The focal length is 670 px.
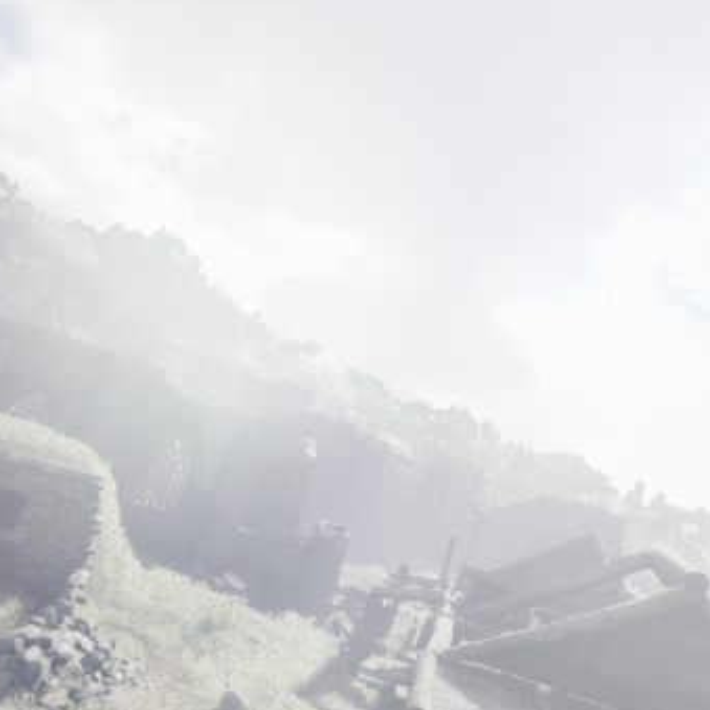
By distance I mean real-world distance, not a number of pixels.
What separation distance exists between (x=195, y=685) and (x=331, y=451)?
115 feet

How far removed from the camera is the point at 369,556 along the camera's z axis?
57.8 m

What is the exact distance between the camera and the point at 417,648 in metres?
30.6

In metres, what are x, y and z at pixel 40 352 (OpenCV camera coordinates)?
(-11.23, -0.24, 26.79)

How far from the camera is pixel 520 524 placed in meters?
62.3

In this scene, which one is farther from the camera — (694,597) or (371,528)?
(371,528)

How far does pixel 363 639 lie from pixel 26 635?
10.4m

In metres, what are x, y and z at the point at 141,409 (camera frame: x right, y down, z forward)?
(-7.93, 1.96, 27.78)

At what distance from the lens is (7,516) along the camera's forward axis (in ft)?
76.2

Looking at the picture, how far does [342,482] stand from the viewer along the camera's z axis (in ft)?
174

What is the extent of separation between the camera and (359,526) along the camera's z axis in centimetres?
5707

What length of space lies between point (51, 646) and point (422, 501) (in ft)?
189

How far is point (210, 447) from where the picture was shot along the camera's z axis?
4753cm

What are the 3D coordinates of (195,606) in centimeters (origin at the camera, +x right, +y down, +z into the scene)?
(-474, 783, 2311)

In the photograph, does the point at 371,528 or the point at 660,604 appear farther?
the point at 371,528

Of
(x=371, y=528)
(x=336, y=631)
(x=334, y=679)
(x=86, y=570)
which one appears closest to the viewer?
(x=86, y=570)

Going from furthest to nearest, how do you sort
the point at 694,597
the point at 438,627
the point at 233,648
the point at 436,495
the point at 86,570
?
1. the point at 436,495
2. the point at 233,648
3. the point at 86,570
4. the point at 438,627
5. the point at 694,597

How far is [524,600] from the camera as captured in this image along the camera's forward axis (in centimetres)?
1745

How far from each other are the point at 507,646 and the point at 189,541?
17.7 metres

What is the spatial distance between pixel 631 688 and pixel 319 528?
18551 mm

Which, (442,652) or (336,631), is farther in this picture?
(336,631)

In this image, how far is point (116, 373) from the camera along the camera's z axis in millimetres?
27235

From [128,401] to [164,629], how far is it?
10.5 metres
